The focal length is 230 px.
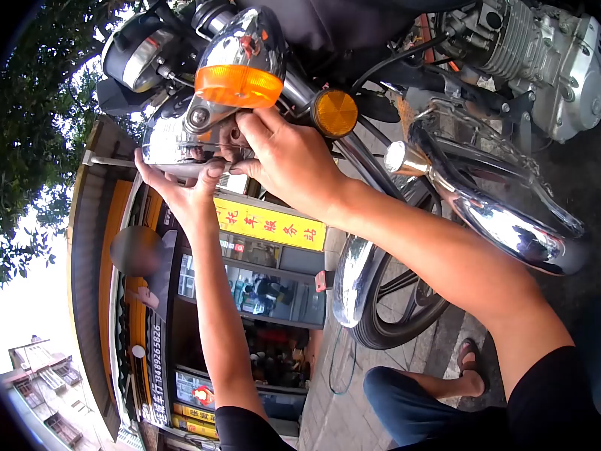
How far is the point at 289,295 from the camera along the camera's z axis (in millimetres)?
4323

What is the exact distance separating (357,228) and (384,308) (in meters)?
1.325

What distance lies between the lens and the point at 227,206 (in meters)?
2.726

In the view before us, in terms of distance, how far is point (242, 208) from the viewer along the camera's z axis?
280.0 centimetres

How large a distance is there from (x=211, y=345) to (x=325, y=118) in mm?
346

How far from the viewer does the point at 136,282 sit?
226.4 cm

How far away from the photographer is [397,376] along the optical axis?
475 millimetres

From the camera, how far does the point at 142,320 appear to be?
2195 mm

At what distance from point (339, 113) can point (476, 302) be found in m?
0.247

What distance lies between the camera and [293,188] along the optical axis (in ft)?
0.737

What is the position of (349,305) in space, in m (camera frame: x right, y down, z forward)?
(0.107, 0.178, 0.485)

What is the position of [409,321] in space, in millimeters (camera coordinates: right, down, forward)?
(353, 321, 654)

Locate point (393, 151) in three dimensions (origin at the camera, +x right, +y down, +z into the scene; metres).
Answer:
(0.067, -0.055, 0.154)

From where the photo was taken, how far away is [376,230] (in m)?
0.216

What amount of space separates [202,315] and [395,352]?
1242 mm

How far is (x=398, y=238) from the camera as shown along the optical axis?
20.7 cm
